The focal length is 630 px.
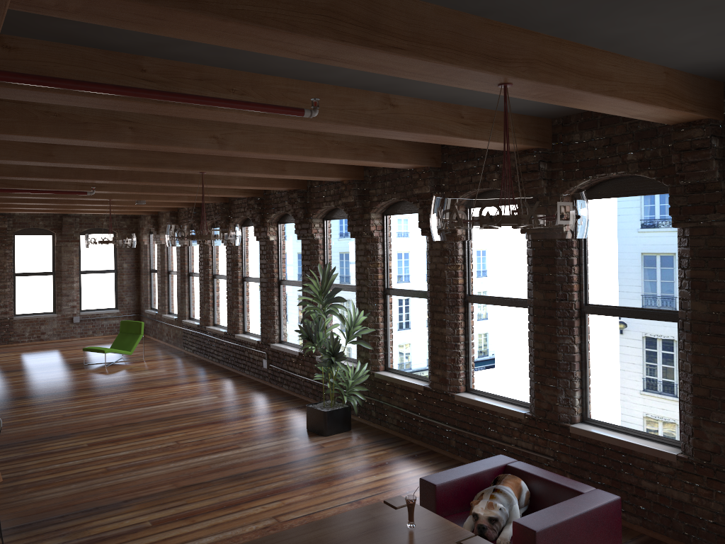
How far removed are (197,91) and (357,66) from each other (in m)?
1.28

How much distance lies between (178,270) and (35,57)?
11335mm

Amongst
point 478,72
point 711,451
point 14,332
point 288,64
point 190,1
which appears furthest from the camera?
point 14,332

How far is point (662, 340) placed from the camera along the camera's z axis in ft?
16.3

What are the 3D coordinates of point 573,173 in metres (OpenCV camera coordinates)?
(1.81, -0.60, 5.39)

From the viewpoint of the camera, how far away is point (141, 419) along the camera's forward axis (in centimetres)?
842

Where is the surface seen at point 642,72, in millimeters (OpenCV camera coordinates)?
(1697, -1032, 3801)

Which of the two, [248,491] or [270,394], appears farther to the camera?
[270,394]

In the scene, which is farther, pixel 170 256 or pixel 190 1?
pixel 170 256

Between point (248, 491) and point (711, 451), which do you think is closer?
point (711, 451)

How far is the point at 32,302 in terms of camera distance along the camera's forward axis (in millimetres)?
15521

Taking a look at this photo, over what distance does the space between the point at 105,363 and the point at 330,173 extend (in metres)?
7.10

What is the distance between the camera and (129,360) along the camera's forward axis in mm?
12776

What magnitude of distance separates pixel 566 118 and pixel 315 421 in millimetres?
4581

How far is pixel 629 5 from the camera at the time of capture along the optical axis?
9.55ft

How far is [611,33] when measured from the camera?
3303mm

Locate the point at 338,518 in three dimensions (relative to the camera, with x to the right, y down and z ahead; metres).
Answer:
(-0.15, 1.76, 4.01)

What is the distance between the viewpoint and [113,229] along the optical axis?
16.4 metres

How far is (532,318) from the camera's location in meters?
5.85

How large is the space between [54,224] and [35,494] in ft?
36.5

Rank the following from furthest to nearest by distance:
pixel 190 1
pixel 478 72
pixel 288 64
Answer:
1. pixel 288 64
2. pixel 478 72
3. pixel 190 1

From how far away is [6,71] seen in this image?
2.64m

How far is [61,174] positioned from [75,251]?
9.48 meters
